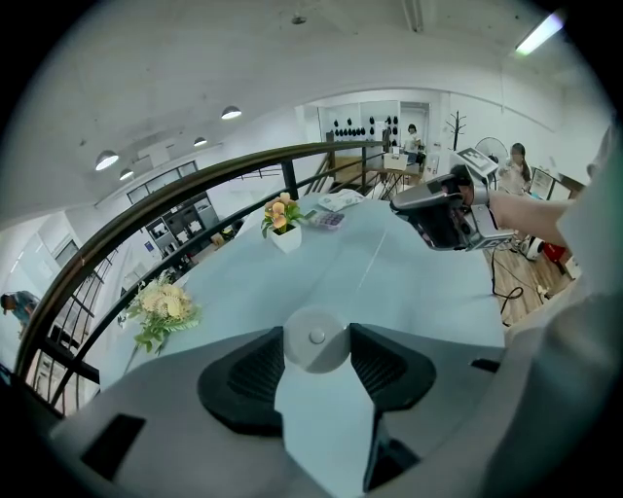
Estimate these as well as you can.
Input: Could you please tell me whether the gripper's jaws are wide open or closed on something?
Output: Closed on something
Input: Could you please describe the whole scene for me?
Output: A gripper with dark jaws is in front of a pale table that has flowers on it, and an arm with a handheld device reaches in from the right. A dark curved railing runs along the far side of the table. Beyond it is a bright white interior with ceiling lights, shelves and a few people.
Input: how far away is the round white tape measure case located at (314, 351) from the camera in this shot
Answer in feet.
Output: 0.3
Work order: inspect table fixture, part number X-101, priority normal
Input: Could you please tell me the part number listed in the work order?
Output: X-101
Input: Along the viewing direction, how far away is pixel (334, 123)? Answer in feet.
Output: 12.3
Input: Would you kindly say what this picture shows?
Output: It shows a wide-angle view from a gripper over a pale table beside a railing, in a bright white room with people in the background.
